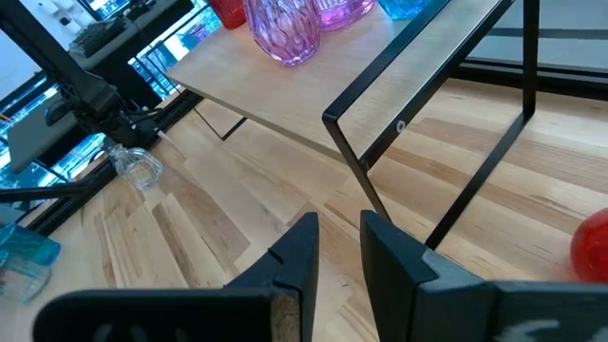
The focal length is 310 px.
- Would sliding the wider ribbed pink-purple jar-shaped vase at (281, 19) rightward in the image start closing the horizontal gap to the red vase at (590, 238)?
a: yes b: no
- a: yes
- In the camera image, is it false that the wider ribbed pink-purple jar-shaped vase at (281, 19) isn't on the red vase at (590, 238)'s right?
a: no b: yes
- a: no
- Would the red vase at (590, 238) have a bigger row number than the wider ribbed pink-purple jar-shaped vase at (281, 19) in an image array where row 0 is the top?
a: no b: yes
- b: yes
